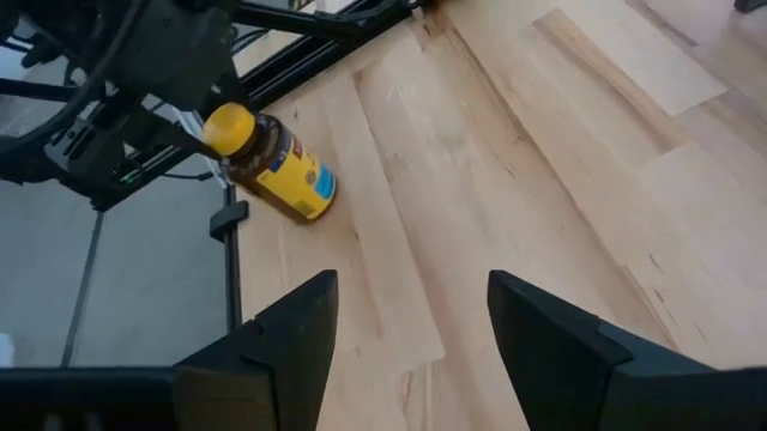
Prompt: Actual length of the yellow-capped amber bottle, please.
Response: 141 millimeters

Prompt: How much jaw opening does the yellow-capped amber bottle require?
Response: 66 millimeters

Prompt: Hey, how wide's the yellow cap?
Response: 43 millimeters

